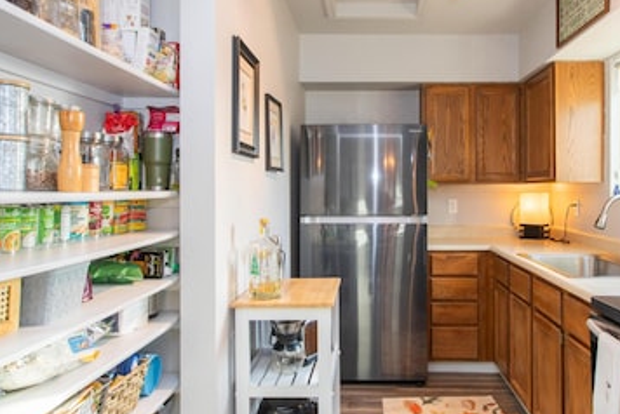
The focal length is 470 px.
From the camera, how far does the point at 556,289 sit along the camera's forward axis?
2.00 meters

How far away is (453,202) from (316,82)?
1.47 m

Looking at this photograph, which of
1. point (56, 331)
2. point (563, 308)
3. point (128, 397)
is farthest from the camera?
point (563, 308)

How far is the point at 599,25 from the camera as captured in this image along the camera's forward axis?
2.10 m

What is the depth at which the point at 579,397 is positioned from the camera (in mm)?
1783

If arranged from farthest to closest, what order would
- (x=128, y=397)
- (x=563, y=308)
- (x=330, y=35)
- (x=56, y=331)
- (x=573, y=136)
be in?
(x=330, y=35) > (x=573, y=136) > (x=563, y=308) > (x=128, y=397) > (x=56, y=331)

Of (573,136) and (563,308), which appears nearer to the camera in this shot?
(563,308)

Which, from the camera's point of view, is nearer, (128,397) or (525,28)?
(128,397)

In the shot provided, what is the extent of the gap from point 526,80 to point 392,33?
3.41ft

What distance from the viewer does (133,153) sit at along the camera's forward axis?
167 cm

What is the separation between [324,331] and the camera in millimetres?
1843

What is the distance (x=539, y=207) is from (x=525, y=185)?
0.70 feet

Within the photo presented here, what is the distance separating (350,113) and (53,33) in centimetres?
294

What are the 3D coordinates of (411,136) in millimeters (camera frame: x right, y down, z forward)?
(686, -469, 3028)

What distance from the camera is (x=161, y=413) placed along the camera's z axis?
69.0 inches

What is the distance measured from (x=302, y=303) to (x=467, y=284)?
1.74 m

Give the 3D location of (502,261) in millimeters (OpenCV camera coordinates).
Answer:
(1217, 341, 2839)

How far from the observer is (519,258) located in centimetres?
251

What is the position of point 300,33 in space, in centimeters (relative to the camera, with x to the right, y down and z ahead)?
(-5, -130, 350)

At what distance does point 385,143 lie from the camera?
3.04m

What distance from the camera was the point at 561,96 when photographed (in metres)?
2.74

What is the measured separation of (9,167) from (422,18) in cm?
268

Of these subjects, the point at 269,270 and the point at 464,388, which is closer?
the point at 269,270
